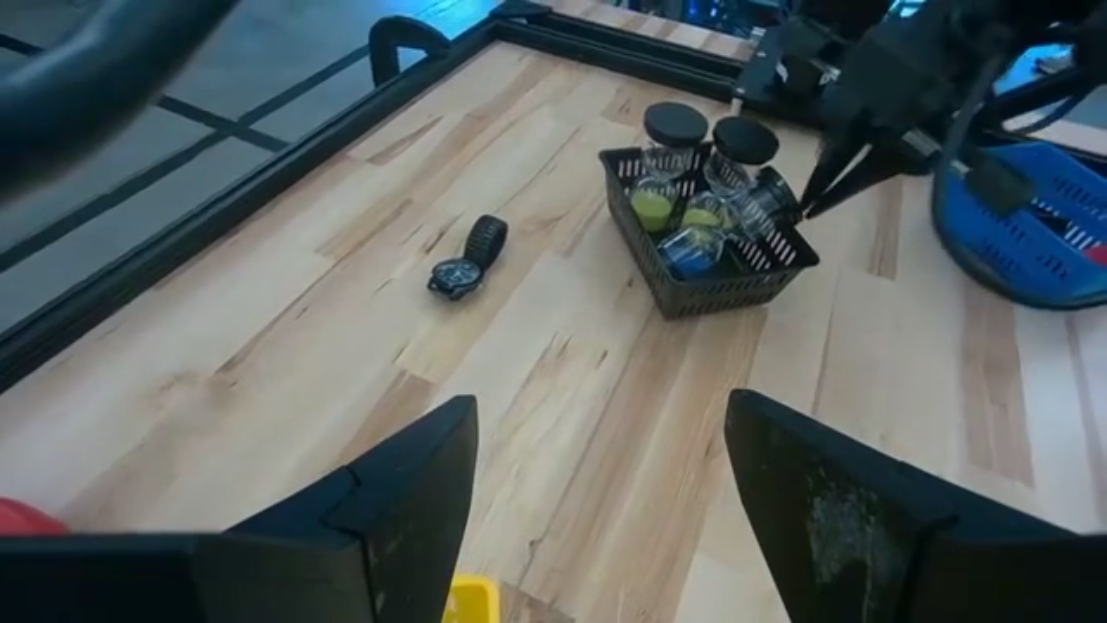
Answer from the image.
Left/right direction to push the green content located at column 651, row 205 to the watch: left.
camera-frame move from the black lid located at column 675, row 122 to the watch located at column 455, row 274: 156 mm to the left, 108 mm down and 2 mm forward
